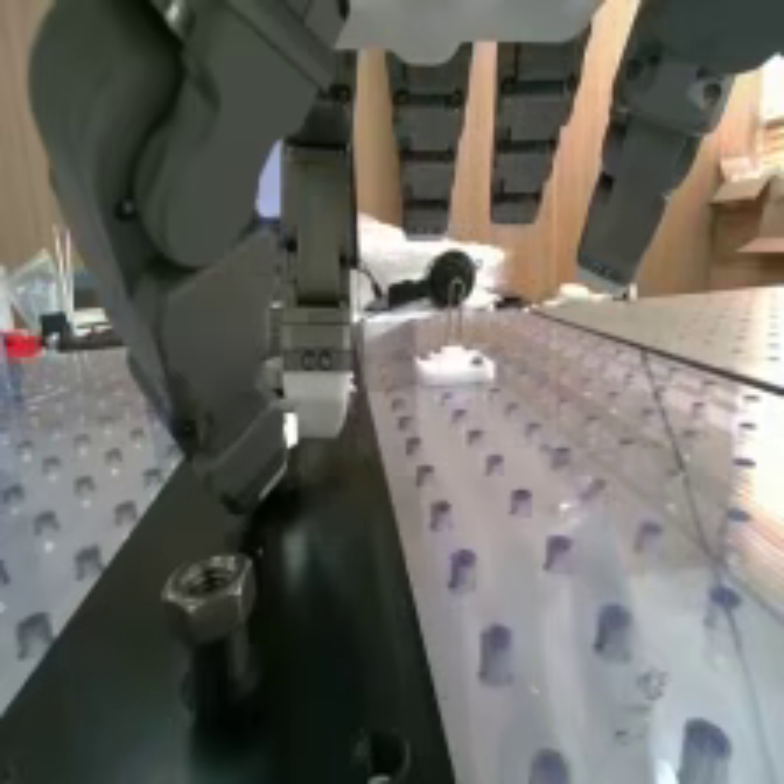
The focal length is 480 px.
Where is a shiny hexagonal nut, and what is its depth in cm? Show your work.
Position in the image: (208, 600)
Edges: (199, 561), (224, 634)
Apparent size = √((224 − 199)² + (634 − 561)²) = 77 px
Physical size ≈ 1.2 cm
Distance = focal length × physical size / apparent size = 480 × 1.2 / 77 = 7.5 cm
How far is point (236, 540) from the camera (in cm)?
11.8
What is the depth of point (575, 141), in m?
2.756
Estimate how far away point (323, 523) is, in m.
0.121
